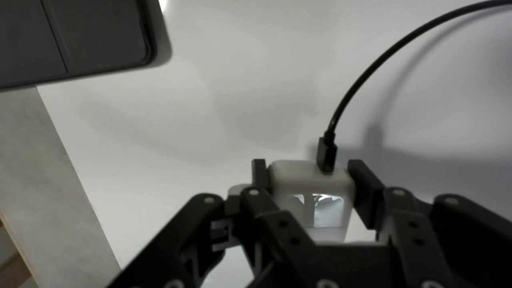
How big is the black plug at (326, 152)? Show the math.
Real size ≈ 2.2 cm
Edge pixels: (324, 172), (329, 132)
Apparent size = √((329 - 324)² + (172 - 132)²) = 40 px
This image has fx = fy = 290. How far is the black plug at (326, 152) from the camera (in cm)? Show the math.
Depth = focal length · real size / apparent size = 290 · 2.2 / 40 = 15.9 cm
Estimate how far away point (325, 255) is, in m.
0.089
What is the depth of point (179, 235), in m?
0.096
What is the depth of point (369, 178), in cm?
14.3
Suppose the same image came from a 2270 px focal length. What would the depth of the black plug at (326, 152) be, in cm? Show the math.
Depth = focal length · real size / apparent size = 2270 · 2.2 / 40 = 124.8 cm
